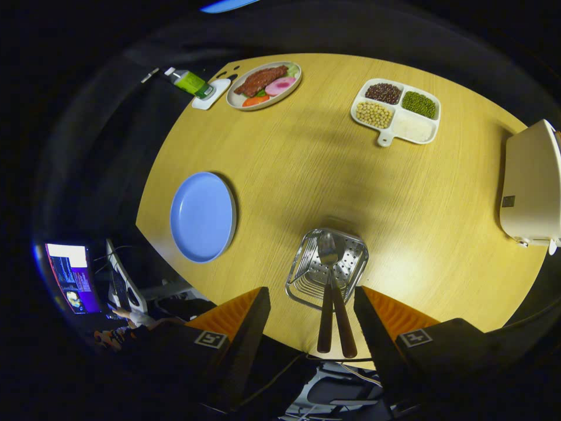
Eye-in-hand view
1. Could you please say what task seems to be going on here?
The gripper seems to be reaching towards the dark-handled utensils in the metal basket, perhaps to pick them up or having just put them there.
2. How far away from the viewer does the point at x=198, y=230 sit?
404 mm.
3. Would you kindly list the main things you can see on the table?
Blue plate, plate of food, divided tray, metal basket, utensils, green bottle, cream-coloured appliance
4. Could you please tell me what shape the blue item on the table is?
Round
